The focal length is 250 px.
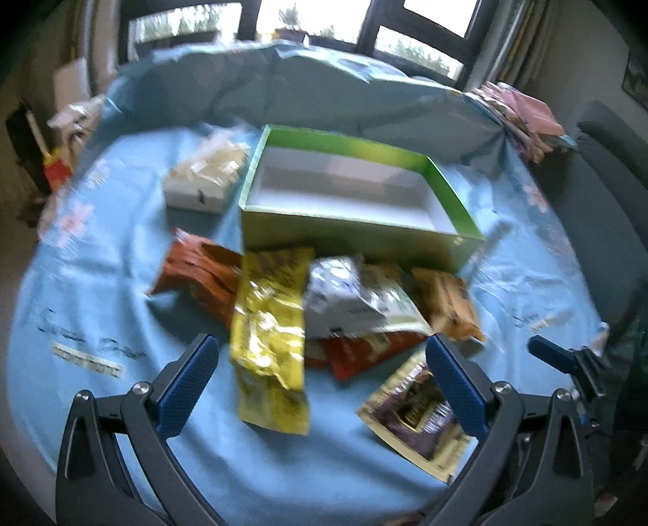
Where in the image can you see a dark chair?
(608, 194)

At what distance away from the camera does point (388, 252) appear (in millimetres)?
254

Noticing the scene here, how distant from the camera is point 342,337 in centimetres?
20.5

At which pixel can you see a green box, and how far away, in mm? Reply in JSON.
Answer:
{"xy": [348, 239], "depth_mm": 235}

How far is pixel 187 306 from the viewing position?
0.202 metres

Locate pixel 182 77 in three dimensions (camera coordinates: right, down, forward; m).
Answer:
(-0.338, -0.446, 0.390)

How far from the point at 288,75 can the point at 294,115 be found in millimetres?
104

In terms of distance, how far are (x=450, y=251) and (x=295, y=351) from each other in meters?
0.203

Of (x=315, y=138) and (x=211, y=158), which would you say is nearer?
(x=211, y=158)

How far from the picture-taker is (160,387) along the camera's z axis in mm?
64

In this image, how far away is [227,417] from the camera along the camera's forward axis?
0.150 m

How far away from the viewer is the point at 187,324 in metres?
0.192

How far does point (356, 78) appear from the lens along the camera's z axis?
1.536 feet

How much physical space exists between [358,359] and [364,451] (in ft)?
0.261

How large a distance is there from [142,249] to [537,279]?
2.098ft

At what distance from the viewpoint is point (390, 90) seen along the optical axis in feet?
1.618

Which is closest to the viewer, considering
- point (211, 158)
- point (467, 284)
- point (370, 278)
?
point (370, 278)

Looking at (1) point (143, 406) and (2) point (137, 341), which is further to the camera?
(2) point (137, 341)

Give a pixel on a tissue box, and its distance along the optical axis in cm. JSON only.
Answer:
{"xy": [203, 178], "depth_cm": 24.9}

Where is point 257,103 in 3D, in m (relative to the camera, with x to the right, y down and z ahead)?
(-0.152, -0.363, 0.461)
